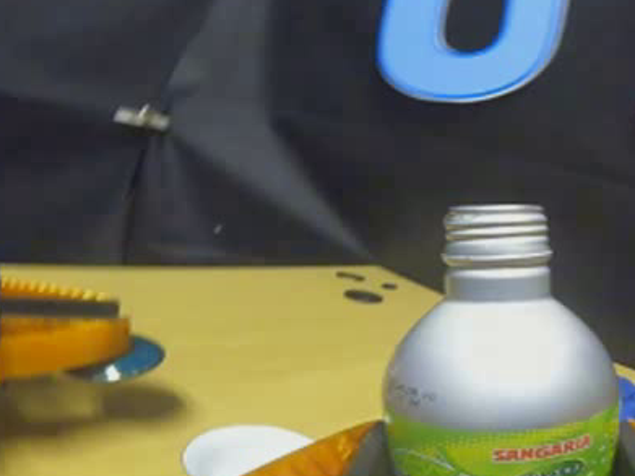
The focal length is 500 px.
Operator: How far from the camera would you say the surface at x=630, y=218 is in millimeters?
Robot: 409 millimetres
Operator: Work out which of the surface at x=437, y=21 and the surface at x=119, y=270 is closer to the camera.
Robot: the surface at x=437, y=21
Operator: depth from camera for the surface at x=466, y=49
Use millimeters.
Robot: 534 millimetres
Operator: How far is the surface at x=239, y=311 beyond the surface at x=630, y=43 as seen from the camera in millimeters?
Robot: 196 millimetres
Operator: is the camera less than 300 millimetres away from the surface at x=398, y=69
Answer yes or no.
Robot: no
Operator: In the actual world, the surface at x=119, y=270 is how far from the surface at x=630, y=43 in millimeters?
Robot: 727 millimetres
